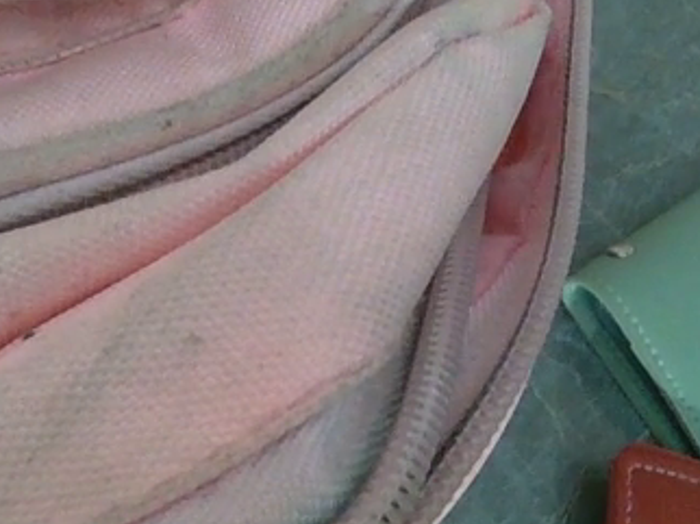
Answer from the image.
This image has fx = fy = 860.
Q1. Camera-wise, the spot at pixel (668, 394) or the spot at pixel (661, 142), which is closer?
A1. The spot at pixel (668, 394).

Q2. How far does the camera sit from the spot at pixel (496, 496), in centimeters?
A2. 19.0 cm.

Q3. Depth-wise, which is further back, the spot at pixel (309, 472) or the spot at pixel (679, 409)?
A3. The spot at pixel (679, 409).

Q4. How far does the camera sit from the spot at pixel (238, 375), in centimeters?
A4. 7.9 cm.

